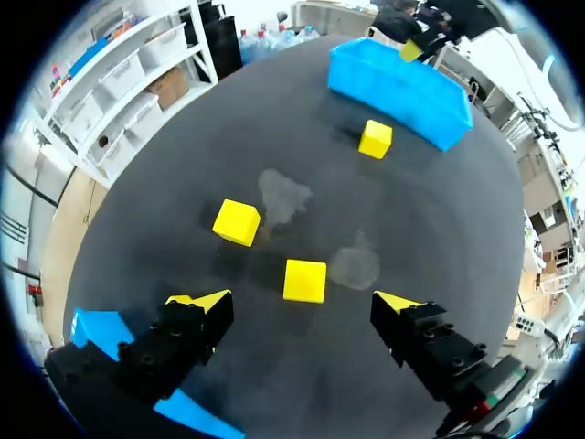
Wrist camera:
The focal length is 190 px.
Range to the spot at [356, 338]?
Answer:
about 152 mm
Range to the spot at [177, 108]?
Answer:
about 1013 mm
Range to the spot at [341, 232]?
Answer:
about 184 mm
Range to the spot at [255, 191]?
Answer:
about 195 mm
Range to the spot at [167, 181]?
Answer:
about 197 mm
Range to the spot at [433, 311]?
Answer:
about 64 mm
